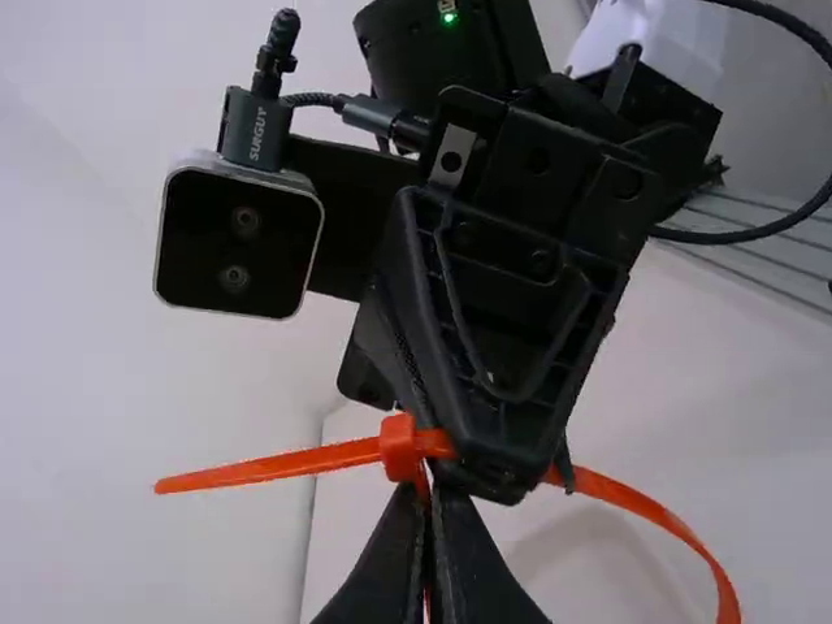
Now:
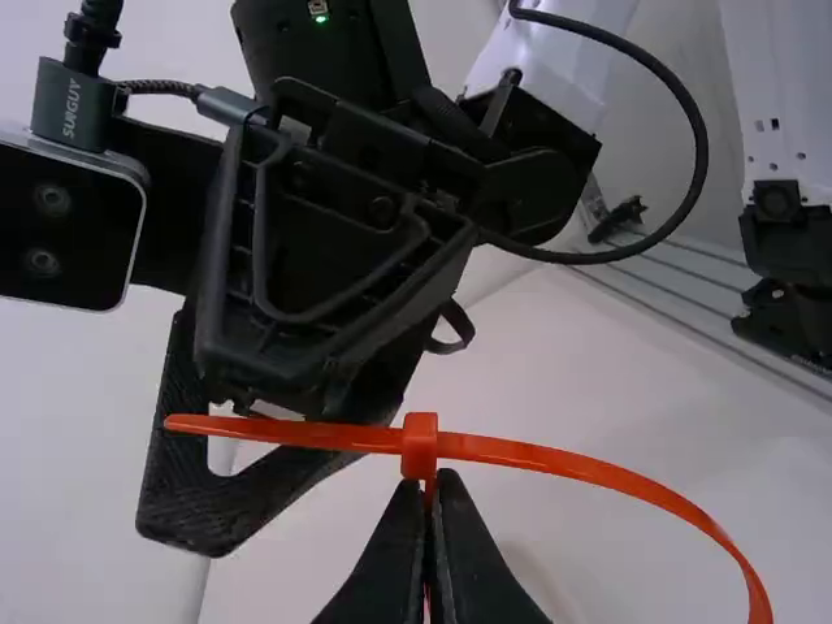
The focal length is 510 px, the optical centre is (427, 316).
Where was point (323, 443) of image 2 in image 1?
moved
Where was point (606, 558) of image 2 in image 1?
[698, 521]
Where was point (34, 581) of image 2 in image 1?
[172, 535]
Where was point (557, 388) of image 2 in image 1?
[638, 356]
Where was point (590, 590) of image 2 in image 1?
[684, 552]
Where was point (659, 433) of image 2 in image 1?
[750, 400]
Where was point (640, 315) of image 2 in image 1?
[724, 280]
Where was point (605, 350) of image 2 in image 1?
[687, 317]
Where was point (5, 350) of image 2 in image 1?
[126, 336]
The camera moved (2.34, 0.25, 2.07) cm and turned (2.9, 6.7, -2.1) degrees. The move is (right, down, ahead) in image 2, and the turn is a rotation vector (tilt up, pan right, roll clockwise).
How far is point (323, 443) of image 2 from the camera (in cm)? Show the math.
In image 1: it moved, so can't triangulate
Depth by eye ≈ 9.7 cm
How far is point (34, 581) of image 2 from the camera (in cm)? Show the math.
In image 1: (172, 535)
Lens distortion: small
With the camera's turn undone = (172, 535) rotated by (-2.9, -6.7, 2.1) degrees = (76, 572)
Shift in x = 76 - 34 = 42 px
Pixels from centre = 76 - 427 = -351 px
Depth = (focal length × move right - pixels from centre × move ahead) / shift = (510 × 2.34 - (-351) × 2.07) / 42 = (1193.4 - (-726.57)) / 42 = 1919.97 / 42 = 45.7 cm
